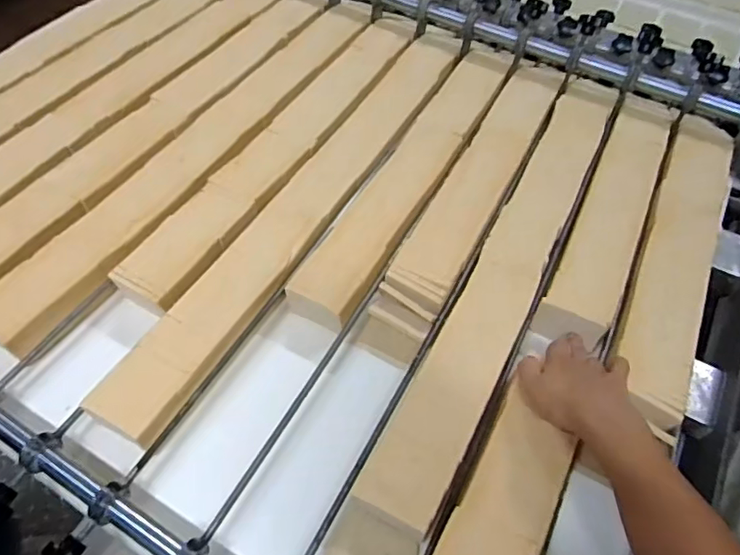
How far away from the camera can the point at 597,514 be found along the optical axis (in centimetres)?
53.7

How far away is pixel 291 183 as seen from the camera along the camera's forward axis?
2.408 ft

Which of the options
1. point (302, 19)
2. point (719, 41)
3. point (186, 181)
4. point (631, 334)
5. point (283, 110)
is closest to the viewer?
point (631, 334)

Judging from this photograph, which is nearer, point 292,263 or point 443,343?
point 443,343

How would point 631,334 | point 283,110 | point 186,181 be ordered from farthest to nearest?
point 283,110 → point 186,181 → point 631,334

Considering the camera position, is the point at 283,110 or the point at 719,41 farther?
the point at 719,41

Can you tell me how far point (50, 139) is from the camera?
0.772 m

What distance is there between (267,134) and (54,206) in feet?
0.973

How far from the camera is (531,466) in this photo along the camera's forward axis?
0.512m

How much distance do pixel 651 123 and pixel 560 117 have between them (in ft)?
0.455

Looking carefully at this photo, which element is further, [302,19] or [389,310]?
[302,19]

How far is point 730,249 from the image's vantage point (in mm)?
755

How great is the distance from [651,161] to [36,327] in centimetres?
81.0

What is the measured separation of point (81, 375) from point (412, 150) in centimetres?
50.7

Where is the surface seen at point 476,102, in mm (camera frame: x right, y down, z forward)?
(161, -264, 823)

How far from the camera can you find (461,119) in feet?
2.623

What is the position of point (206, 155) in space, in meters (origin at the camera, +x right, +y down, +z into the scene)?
(-0.229, -0.171, 0.762)

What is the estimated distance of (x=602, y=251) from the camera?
0.669 m

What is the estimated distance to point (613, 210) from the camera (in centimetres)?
71.5

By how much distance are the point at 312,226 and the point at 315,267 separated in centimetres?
6.4

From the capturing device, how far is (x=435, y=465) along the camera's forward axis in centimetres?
50.9

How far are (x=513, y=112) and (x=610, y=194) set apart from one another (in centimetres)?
19.1

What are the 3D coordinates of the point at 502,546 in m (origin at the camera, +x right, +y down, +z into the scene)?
(0.114, 0.231, 0.467)
